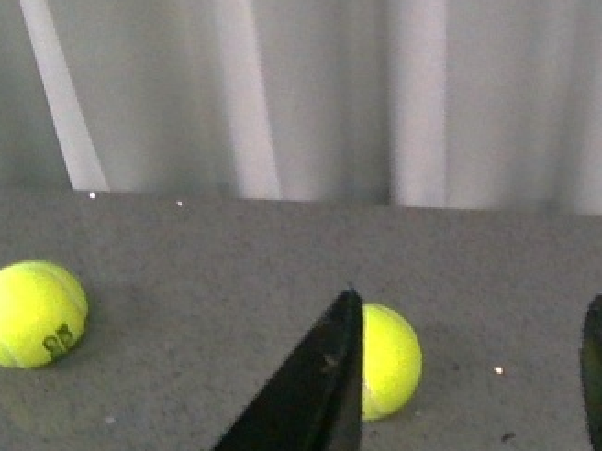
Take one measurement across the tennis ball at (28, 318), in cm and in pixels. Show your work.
True size ≈ 6.7 cm
Endpoints: (28, 261), (28, 367)
Size in pixels = 367 - 261 = 106 px
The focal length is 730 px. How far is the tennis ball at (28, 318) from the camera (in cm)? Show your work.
Depth = focal length · true size / size in pixels = 730 · 6.7 / 106 = 46.1 cm
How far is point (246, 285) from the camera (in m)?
0.554
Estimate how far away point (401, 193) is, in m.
0.647
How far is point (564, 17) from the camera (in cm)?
56.6
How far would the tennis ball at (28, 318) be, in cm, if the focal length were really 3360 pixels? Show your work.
Depth = focal length · true size / size in pixels = 3360 · 6.7 / 106 = 212.4 cm
